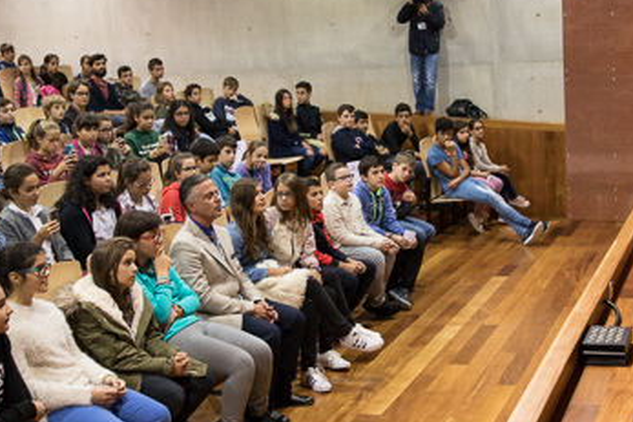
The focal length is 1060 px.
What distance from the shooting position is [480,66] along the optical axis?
9666mm

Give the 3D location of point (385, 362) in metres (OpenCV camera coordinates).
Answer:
(0.33, 0.70, 4.95)

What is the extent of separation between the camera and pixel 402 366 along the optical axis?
16.0 feet

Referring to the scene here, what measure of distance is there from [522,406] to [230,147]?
3.51 meters

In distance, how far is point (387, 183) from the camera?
6.65 metres

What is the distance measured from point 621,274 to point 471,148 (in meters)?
4.23

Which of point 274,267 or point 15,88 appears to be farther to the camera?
point 15,88

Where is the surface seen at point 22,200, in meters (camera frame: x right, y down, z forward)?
(-1.20, -0.05, 4.50)

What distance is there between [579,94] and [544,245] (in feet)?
3.83

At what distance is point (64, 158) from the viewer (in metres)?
5.67

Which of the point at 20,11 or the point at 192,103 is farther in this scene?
the point at 20,11

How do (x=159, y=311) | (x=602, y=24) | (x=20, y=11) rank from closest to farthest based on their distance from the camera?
(x=159, y=311) < (x=602, y=24) < (x=20, y=11)

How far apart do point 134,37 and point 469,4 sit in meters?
3.75

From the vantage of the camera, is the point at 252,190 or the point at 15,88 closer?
the point at 252,190

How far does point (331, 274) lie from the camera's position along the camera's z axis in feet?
16.9

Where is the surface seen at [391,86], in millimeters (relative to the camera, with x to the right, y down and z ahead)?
(720, -1187, 10128)

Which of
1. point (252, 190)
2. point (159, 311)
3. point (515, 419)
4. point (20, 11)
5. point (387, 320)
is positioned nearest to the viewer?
point (515, 419)

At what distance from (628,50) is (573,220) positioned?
52.8 inches

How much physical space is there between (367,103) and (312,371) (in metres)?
5.93

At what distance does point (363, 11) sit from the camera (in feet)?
33.3

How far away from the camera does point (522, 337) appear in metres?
5.24

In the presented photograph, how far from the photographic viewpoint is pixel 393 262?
593cm

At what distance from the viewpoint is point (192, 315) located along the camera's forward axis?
420cm
